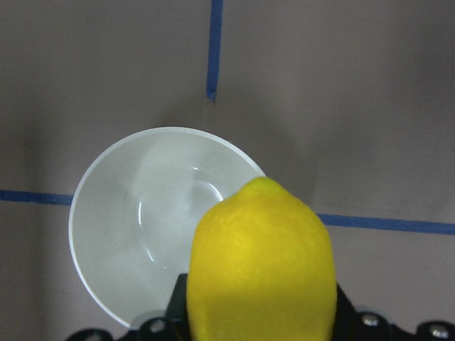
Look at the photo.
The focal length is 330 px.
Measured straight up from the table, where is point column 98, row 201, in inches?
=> 2.0
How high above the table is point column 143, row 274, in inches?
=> 1.2
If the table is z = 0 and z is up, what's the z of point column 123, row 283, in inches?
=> 1.9
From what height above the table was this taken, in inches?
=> 11.4
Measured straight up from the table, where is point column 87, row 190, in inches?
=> 2.6
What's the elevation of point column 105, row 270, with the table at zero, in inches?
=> 2.2
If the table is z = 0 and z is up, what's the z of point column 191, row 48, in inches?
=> 0.0
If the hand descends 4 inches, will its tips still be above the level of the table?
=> yes
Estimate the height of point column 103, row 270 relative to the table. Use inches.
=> 2.2
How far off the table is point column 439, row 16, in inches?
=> 0.0
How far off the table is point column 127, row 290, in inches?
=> 2.0
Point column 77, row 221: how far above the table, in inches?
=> 2.7
